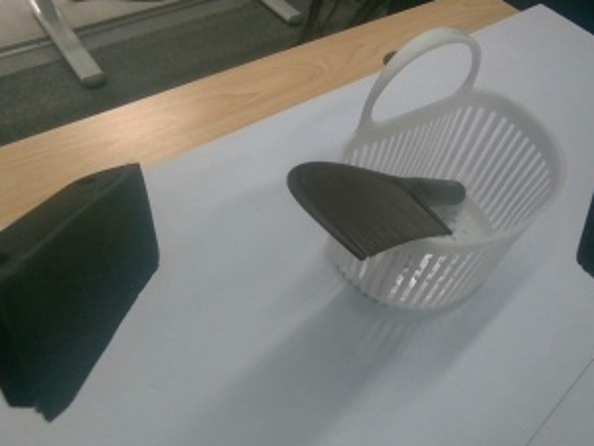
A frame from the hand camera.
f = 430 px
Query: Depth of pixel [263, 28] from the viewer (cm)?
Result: About 158.4 centimetres from the camera.
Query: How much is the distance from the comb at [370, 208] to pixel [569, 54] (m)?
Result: About 0.462 metres apart.
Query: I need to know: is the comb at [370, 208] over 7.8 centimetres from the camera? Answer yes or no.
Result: yes
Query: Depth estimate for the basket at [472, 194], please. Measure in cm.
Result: It's about 31.3 centimetres away.
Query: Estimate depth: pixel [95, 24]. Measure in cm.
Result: Depth: 150.5 centimetres.
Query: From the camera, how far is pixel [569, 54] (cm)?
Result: 47.4 centimetres, roughly.
